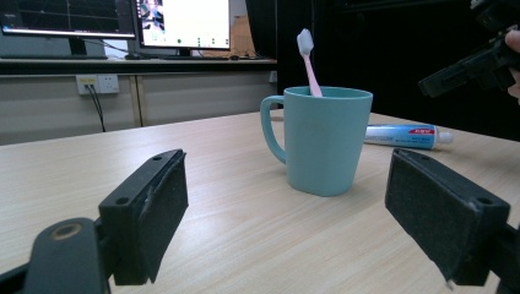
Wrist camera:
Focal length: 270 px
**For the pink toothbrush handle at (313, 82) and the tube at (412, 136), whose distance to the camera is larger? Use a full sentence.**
Comparing the pink toothbrush handle at (313, 82) with the tube at (412, 136), the object at greater depth is the tube.

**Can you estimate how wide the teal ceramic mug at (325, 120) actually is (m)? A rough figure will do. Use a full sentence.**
The teal ceramic mug at (325, 120) is approximately 0.11 m in width.

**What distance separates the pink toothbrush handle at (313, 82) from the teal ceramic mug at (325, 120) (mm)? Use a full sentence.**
A string stretched from the pink toothbrush handle at (313, 82) to the teal ceramic mug at (325, 120) would measure 77 mm.

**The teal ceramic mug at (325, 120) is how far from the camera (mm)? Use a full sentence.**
The teal ceramic mug at (325, 120) appears at a camera distance of 237 mm.

